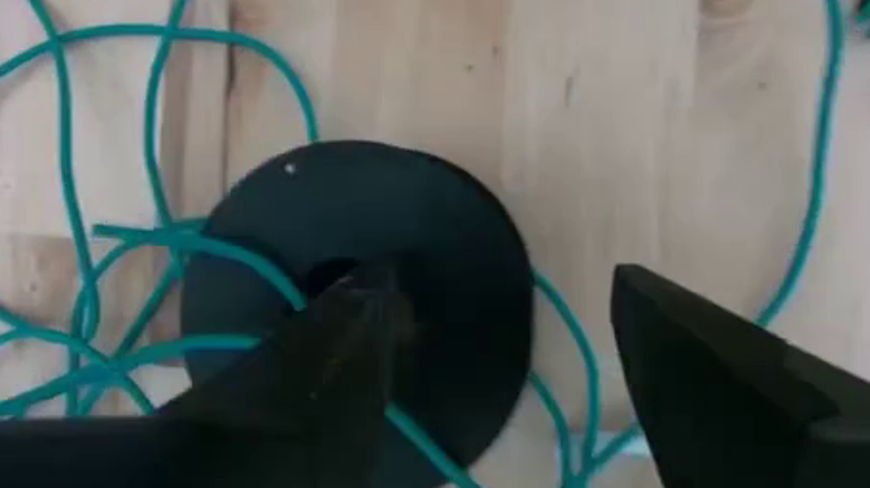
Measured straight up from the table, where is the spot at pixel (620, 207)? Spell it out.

zero millimetres

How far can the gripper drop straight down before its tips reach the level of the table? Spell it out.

forty millimetres

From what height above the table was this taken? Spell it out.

one hundred fifty millimetres

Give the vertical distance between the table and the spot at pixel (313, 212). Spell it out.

nineteen millimetres

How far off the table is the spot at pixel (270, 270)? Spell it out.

eighteen millimetres

